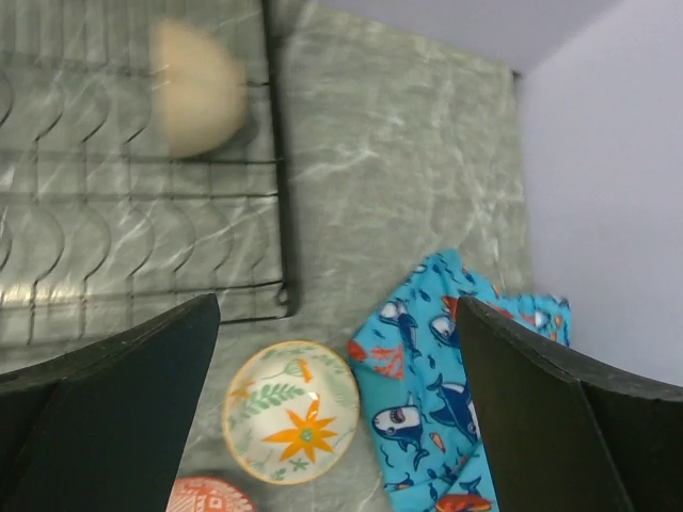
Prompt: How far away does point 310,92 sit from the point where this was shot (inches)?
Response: 20.0 inches

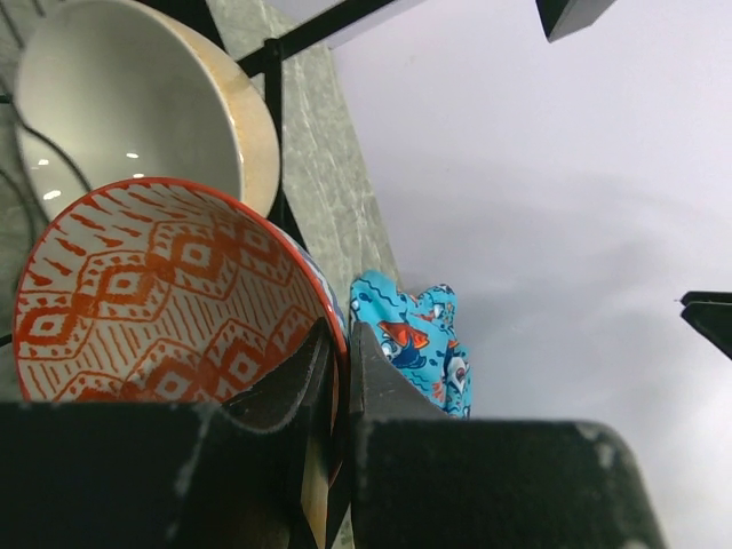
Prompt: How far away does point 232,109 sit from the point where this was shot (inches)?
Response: 6.2 inches

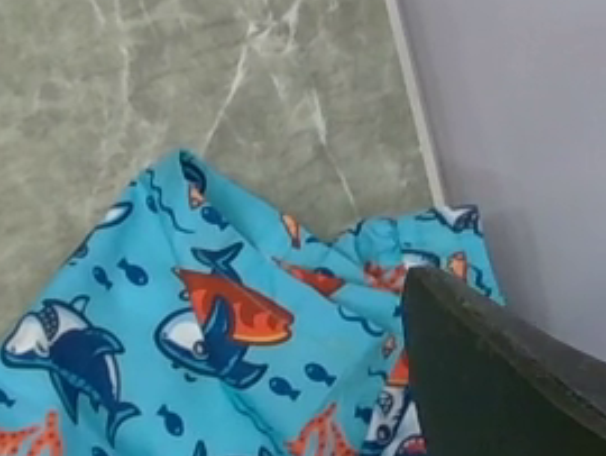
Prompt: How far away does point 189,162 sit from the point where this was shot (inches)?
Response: 18.1 inches

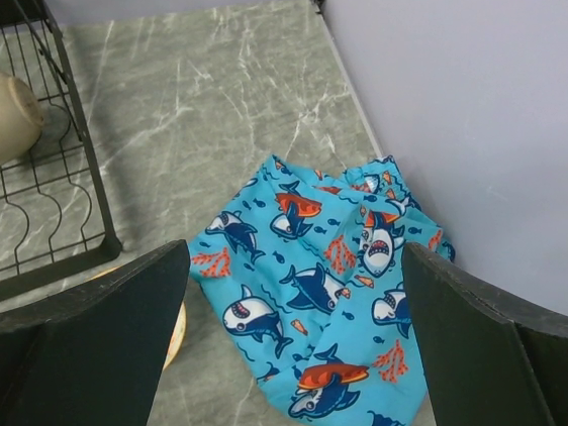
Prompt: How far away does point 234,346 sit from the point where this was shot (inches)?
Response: 17.8 inches

